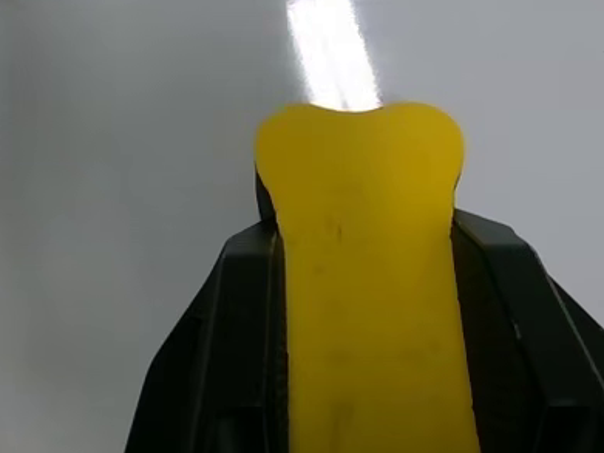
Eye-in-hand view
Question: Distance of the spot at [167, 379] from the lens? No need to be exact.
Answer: Approximately 66 millimetres.

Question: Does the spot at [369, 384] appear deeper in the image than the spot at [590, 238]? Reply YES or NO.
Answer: NO.

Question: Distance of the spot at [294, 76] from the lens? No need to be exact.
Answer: Approximately 125 millimetres.

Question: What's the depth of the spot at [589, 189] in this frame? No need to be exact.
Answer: Approximately 119 millimetres.

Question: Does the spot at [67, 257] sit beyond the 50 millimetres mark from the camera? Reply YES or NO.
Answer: YES.

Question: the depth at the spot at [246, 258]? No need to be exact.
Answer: Approximately 81 millimetres.

